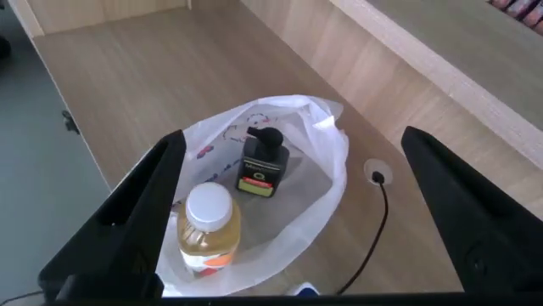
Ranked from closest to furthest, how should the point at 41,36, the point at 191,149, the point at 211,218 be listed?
the point at 211,218 < the point at 191,149 < the point at 41,36

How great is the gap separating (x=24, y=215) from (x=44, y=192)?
0.093 meters

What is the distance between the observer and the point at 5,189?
98.6 cm

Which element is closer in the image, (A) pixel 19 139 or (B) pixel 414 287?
(B) pixel 414 287

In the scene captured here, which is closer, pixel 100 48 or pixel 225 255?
pixel 225 255

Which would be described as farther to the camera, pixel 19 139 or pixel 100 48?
pixel 19 139

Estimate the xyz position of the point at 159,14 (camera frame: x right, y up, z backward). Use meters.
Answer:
(-0.263, 0.323, -0.643)

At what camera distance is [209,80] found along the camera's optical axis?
0.555 meters

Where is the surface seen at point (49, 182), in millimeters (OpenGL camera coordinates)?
(-832, -114, -1024)

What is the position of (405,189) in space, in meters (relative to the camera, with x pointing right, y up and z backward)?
(0.244, -0.068, -0.501)

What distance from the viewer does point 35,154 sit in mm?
1071

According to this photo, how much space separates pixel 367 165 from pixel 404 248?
0.510 feet

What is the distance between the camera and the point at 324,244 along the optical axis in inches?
16.79

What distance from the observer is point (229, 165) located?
17.75 inches

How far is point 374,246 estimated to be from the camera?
433 mm

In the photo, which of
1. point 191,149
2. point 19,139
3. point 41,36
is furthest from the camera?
point 19,139

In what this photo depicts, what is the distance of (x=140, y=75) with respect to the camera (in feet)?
1.735

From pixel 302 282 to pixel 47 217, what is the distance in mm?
1009

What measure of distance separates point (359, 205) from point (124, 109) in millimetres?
440

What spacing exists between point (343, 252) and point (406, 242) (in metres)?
0.114

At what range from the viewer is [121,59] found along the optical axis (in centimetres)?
54.1

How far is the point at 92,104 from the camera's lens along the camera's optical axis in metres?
0.471

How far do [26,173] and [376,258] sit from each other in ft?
4.076
